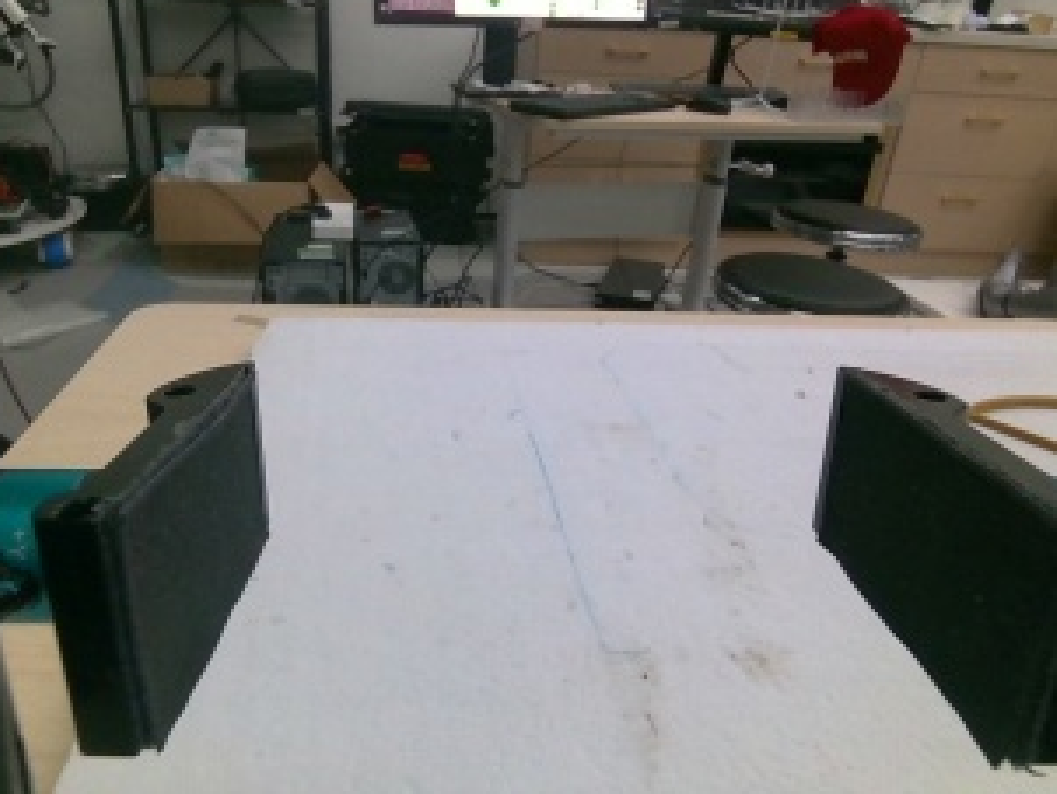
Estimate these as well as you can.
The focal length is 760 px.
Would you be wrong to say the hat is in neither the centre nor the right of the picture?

yes

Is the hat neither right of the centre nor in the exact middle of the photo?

no

